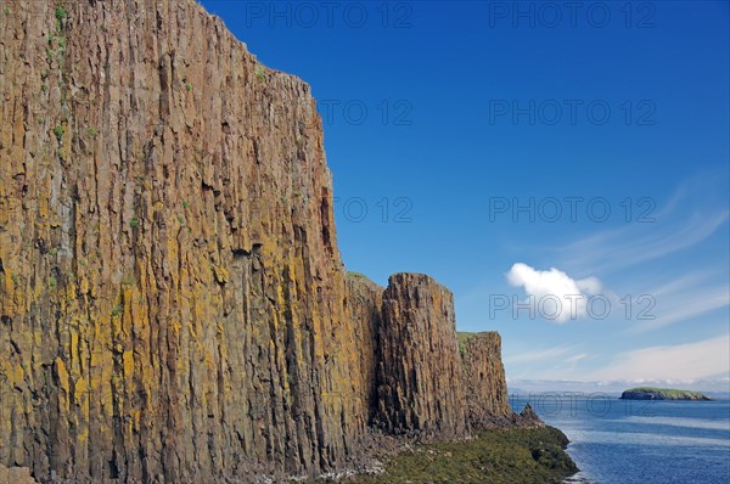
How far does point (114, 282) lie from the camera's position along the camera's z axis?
34.3 meters

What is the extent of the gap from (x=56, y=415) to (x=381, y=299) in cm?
4194

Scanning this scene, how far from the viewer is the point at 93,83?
35.8m

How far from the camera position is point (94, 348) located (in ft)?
109

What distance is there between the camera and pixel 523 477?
52750mm

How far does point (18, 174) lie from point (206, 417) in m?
16.3

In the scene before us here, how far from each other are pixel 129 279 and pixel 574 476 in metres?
43.4

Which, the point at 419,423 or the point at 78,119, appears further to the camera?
the point at 419,423

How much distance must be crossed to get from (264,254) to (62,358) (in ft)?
48.4

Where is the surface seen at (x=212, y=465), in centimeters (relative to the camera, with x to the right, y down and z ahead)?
(-849, 1241, 3581)

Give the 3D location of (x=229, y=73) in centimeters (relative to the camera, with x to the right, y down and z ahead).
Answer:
(-911, -1132, 4328)

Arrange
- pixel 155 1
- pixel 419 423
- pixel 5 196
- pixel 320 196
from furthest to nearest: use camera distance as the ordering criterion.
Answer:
pixel 419 423 → pixel 320 196 → pixel 155 1 → pixel 5 196

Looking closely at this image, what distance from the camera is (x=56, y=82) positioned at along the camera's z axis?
35219 mm

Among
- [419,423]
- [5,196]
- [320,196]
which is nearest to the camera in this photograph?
[5,196]

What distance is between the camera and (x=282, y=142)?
155ft

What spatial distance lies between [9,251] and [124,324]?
264 inches

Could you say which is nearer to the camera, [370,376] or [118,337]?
[118,337]

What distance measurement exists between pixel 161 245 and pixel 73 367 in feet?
25.4

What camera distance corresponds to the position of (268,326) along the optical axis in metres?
43.0

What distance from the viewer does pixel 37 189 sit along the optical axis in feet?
111

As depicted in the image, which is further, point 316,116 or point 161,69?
point 316,116

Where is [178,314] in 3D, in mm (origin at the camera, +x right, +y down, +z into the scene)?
(-10264, 3978, 35406)

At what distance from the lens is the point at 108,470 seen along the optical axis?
32594mm
